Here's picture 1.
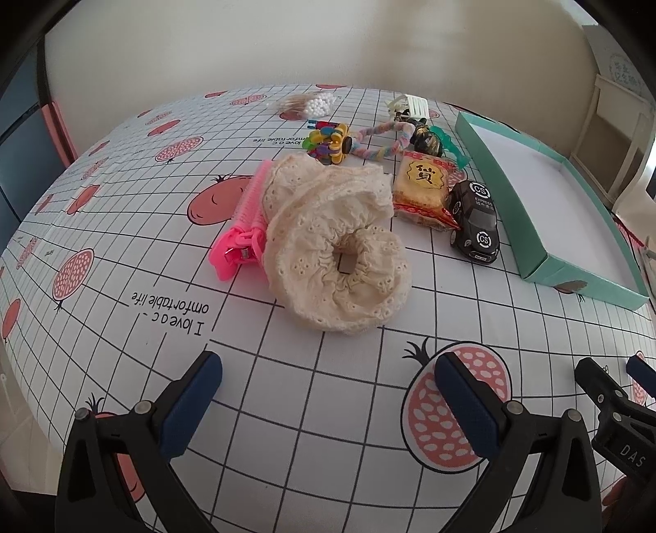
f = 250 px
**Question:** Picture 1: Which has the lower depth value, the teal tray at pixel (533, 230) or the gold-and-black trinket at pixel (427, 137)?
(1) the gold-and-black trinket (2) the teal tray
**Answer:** (2) the teal tray

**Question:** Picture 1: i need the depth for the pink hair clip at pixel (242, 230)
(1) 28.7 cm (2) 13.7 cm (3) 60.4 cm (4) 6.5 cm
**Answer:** (2) 13.7 cm

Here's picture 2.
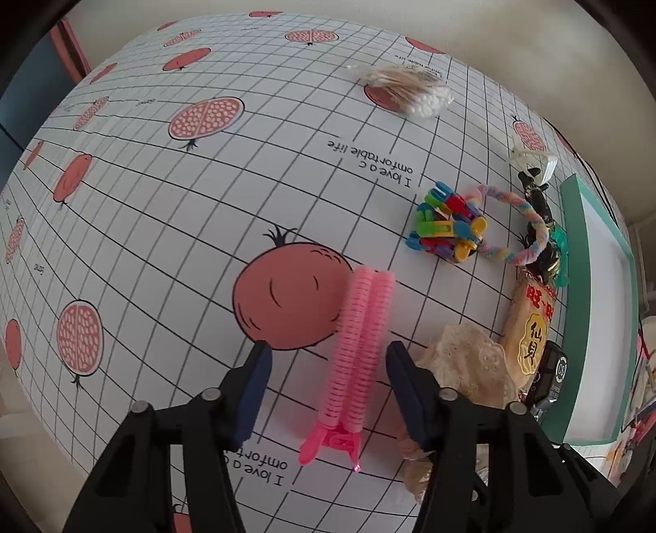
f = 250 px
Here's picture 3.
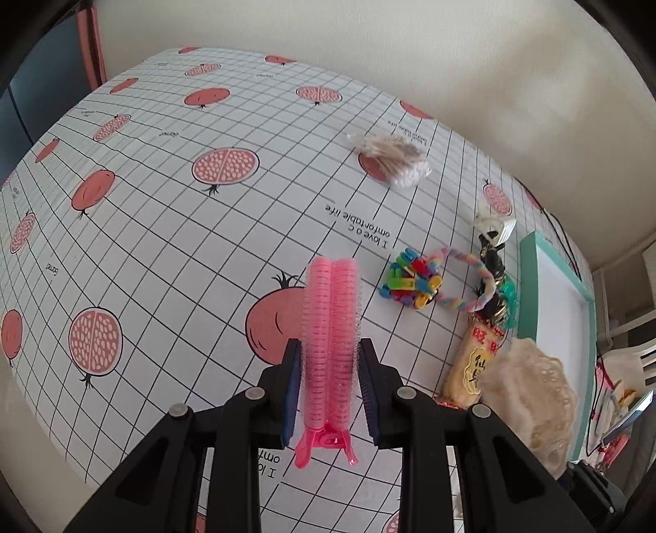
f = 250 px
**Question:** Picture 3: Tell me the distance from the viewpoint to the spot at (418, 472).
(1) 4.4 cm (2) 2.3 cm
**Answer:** (1) 4.4 cm

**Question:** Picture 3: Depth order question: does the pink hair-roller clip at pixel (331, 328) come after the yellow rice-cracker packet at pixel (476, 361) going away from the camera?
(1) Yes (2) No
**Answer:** (2) No

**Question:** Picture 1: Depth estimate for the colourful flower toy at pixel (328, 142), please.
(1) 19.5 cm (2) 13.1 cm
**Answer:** (1) 19.5 cm

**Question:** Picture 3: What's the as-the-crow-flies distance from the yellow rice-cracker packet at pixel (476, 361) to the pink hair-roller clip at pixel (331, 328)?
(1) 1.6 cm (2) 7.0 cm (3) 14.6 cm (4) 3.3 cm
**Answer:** (3) 14.6 cm

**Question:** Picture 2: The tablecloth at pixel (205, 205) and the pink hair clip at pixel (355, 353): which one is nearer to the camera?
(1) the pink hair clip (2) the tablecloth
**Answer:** (1) the pink hair clip

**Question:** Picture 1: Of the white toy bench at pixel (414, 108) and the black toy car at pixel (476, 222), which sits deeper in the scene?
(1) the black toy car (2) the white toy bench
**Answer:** (2) the white toy bench

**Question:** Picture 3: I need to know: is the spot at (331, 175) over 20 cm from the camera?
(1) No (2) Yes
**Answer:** (2) Yes

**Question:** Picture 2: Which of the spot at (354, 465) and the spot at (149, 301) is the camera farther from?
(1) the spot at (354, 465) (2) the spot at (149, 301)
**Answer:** (2) the spot at (149, 301)

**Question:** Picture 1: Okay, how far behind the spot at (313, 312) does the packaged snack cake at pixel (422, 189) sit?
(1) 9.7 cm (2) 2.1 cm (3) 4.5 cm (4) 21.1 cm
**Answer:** (3) 4.5 cm

